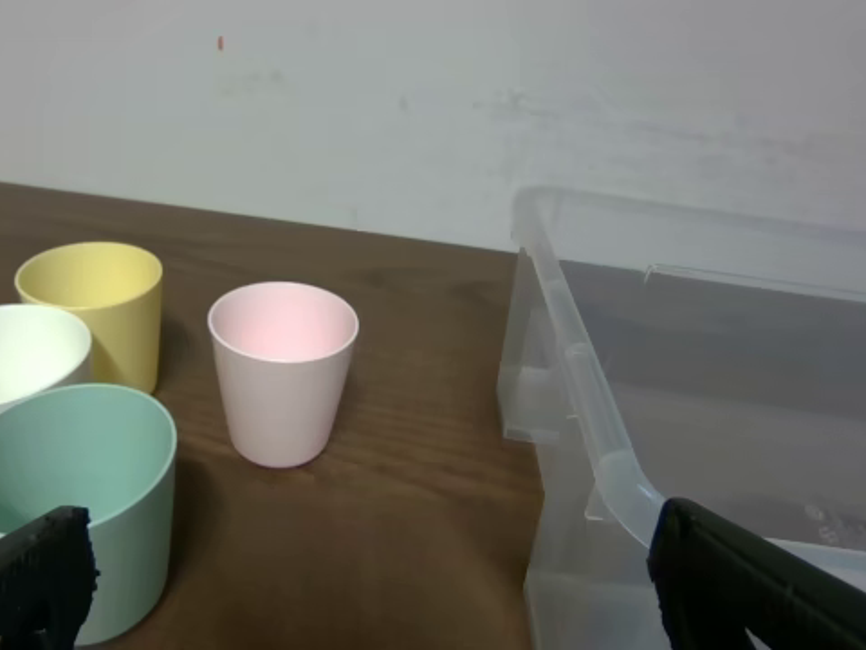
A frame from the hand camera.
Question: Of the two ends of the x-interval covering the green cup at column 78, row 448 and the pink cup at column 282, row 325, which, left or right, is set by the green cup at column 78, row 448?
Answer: Left.

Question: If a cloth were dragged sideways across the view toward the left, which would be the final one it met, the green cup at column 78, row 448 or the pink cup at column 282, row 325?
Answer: The green cup.

